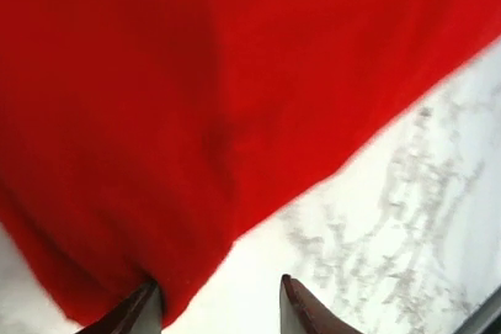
- State the lateral offset of the red cloth at column 136, row 93 with respect to the gripper tips.
(A) right by 1 inch (B) left by 1 inch
- B
